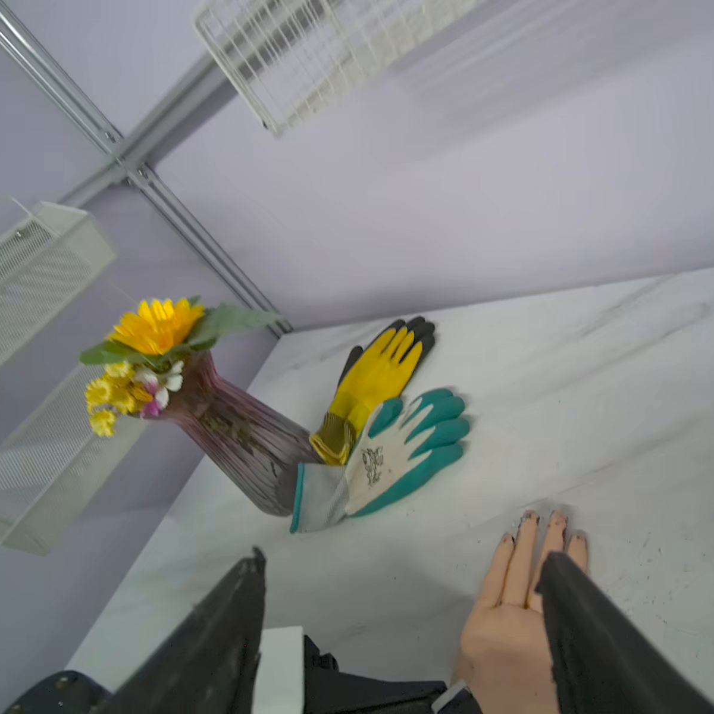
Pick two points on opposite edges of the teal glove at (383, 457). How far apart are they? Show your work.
Real size ≈ 22.8 cm
Edge pixels: (291, 527), (461, 400)
Size in the image = √((461 - 291)² + (527 - 400)²) = 212 px
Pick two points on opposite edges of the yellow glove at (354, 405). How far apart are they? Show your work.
Real size ≈ 21.3 cm
Edge pixels: (321, 456), (411, 320)
Size in the image = √((411 - 321)² + (456 - 320)²) = 163 px
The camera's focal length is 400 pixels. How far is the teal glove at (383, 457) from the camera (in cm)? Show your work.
Distance = focal length × real size / size in the image = 400 × 22.8 / 212 = 43.0 cm
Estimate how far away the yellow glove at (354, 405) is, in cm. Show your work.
Distance = focal length × real size / size in the image = 400 × 21.3 / 163 = 52.3 cm
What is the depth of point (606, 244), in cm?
45.9
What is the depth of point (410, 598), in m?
0.35
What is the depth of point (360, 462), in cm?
46.3
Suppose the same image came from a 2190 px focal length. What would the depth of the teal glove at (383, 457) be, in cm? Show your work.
Distance = focal length × real size / size in the image = 2190 × 22.8 / 212 = 235.5 cm
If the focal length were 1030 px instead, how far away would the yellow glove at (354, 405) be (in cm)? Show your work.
Distance = focal length × real size / size in the image = 1030 × 21.3 / 163 = 134.6 cm
